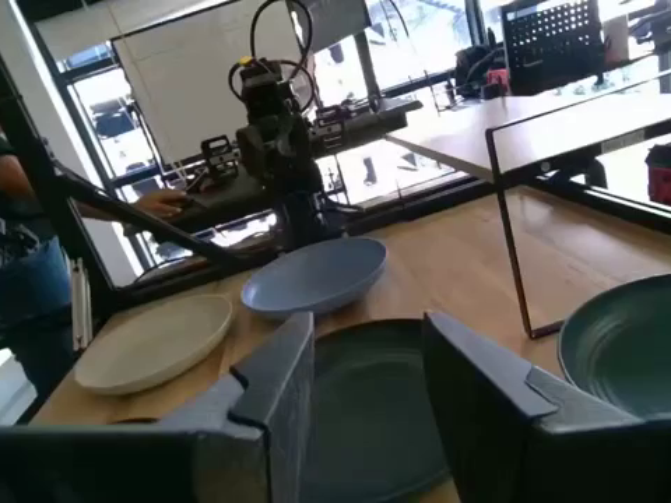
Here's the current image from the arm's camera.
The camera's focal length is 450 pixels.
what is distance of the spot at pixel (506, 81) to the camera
approx. 2.39 m
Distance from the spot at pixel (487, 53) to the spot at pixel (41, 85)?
approx. 2.82 m
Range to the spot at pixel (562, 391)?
approx. 0.07 m
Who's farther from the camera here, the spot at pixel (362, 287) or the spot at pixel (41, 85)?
the spot at pixel (41, 85)
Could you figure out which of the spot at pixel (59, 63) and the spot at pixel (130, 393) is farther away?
the spot at pixel (59, 63)
